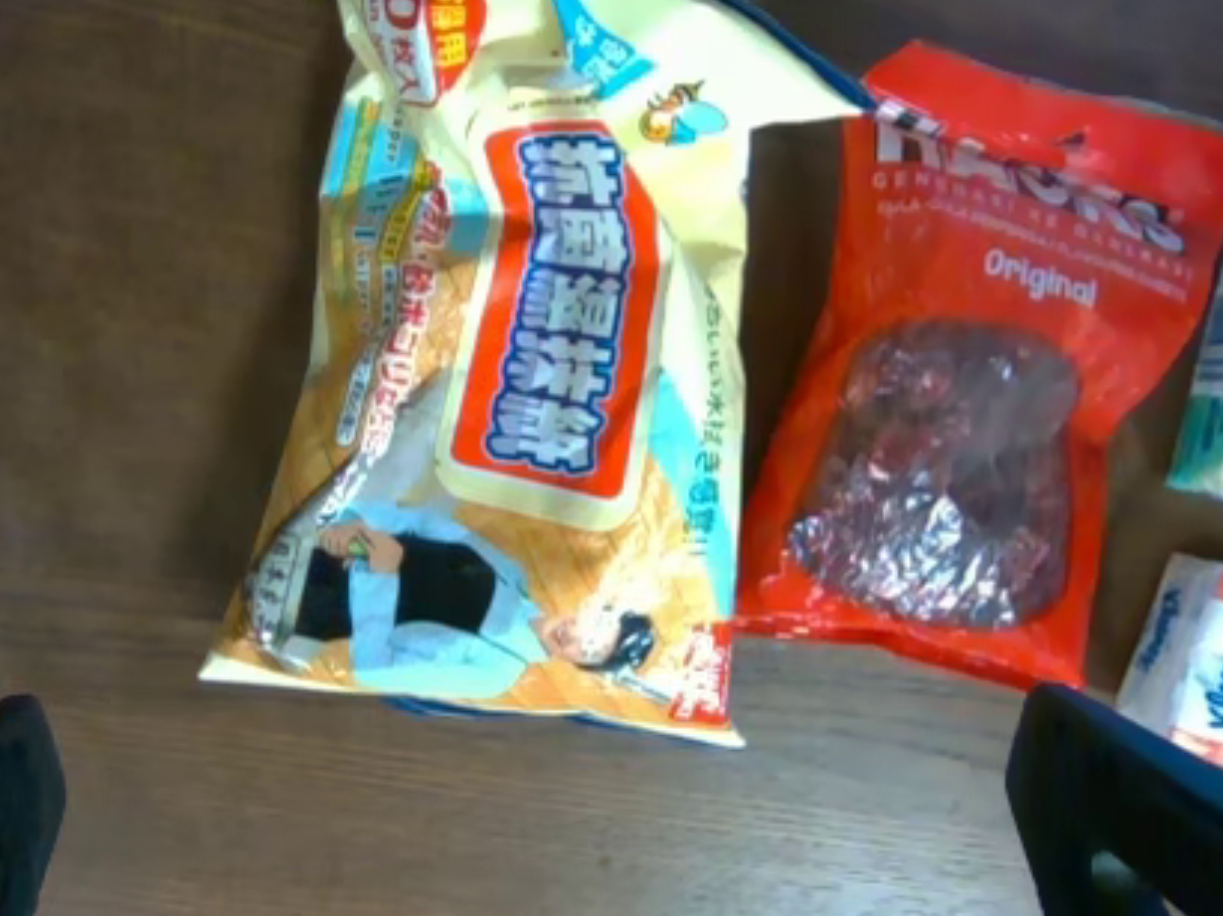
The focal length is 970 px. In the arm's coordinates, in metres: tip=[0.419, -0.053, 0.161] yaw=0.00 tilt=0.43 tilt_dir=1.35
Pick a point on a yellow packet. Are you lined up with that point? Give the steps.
Yellow packet: at (496, 568)
Where the gripper would land: (481, 528)
Error right in the picture ~ 0.004 m
Error up in the picture ~ -0.009 m
Picture right, in the arm's axes = (cos(yaw), sin(yaw)) = (cos(0.00), sin(0.00)) = (1.000, 0.000)
Picture up, in the arm's axes = (-sin(yaw), cos(yaw)) = (0.000, 1.000)
Move = error right * picture right + error up * picture up = 0.004 * (1.000, 0.000) + (-0.009) * (0.000, 1.000) = (0.004, -0.009) m
Target = tip + move = (0.419, -0.053) + (0.004, -0.009) = (0.423, -0.062) m
Length of the move = sqrt(0.004**2 + (-0.009)**2) = 0.010 m
Lined up (within 0.02 m)? 0.010 < 0.02, so yes
